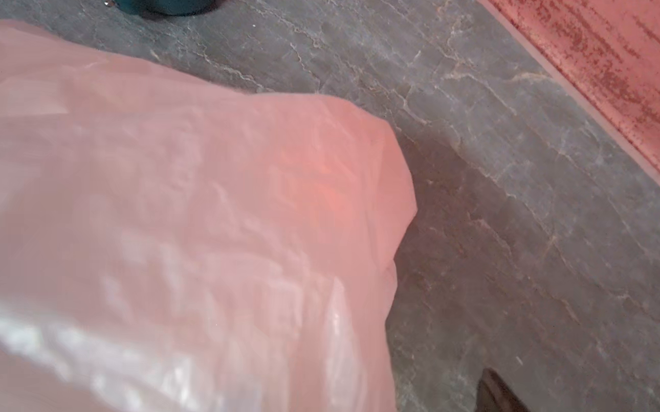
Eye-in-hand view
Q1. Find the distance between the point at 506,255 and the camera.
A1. Estimated at 26.9 centimeters.

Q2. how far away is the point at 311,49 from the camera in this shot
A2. Roughly 32.4 centimeters.

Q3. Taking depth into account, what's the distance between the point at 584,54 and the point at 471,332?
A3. Around 27.9 centimeters, point to point.

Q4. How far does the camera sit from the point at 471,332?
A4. That's 25.1 centimeters.

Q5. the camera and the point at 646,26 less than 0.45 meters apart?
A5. yes

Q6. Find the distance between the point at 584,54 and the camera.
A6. Depth: 31.6 centimeters.

